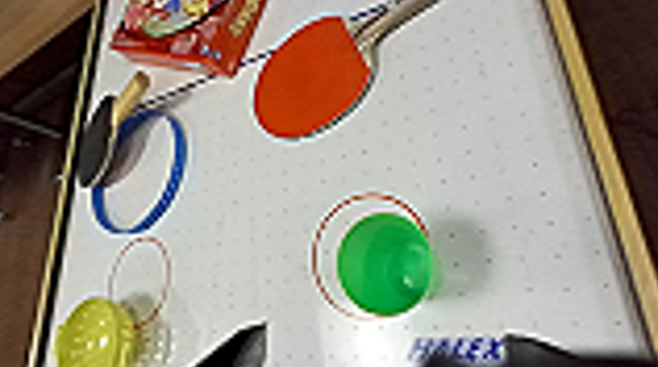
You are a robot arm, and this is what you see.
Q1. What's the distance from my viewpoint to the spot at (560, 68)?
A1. 33.6 cm

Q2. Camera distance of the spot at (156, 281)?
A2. 52.1 cm

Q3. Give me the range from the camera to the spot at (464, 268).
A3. 33.2 cm

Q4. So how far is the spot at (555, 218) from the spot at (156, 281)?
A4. 48.6 cm

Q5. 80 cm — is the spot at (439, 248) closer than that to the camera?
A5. Yep

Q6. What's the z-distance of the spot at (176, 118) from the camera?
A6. 59.3 cm

